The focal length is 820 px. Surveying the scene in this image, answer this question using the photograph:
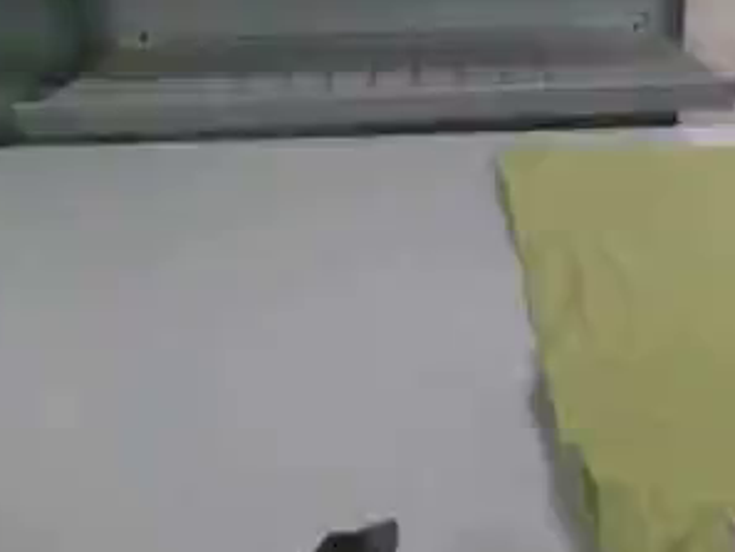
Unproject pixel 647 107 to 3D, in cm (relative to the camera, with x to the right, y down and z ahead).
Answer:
(36.2, -21.9, 103.0)

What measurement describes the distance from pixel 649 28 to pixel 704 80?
34.2 centimetres

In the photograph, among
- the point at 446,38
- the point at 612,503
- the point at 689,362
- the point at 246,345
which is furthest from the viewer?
the point at 446,38

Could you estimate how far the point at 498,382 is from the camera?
1.023 feet

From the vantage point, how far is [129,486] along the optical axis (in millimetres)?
279

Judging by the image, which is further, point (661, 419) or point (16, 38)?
point (16, 38)

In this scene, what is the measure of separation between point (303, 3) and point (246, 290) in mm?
1040

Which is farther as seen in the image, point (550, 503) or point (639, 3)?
point (639, 3)

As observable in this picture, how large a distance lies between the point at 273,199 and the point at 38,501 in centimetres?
28.2

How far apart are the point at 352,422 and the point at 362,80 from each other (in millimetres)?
875

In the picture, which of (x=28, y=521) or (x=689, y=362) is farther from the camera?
(x=689, y=362)

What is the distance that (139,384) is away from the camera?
0.336m

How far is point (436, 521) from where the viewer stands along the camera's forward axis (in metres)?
0.246

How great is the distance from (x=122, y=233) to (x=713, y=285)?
0.323 m

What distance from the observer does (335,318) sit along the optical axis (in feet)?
1.229

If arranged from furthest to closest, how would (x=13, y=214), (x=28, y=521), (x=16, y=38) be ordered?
(x=16, y=38) → (x=13, y=214) → (x=28, y=521)

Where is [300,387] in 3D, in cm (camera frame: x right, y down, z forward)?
(-2.4, 4.4, 32.4)

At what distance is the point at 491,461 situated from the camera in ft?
0.882

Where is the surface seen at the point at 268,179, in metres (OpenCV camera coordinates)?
(-0.062, -0.062, 0.565)

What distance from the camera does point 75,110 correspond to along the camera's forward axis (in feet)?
3.528

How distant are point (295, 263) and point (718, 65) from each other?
0.870 meters

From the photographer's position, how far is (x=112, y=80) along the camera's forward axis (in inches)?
47.00

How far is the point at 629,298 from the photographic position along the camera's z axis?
36.3 centimetres
